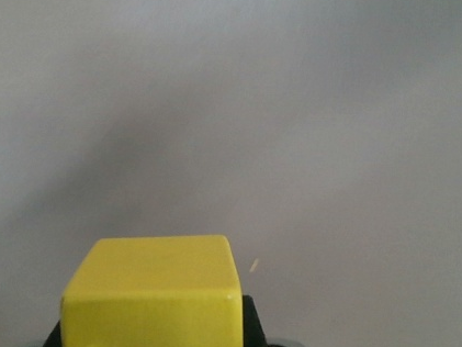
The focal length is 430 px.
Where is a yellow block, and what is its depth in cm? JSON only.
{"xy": [151, 335], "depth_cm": 11.4}
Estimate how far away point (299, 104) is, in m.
0.305
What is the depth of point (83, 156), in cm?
31.4
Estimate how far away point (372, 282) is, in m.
0.349
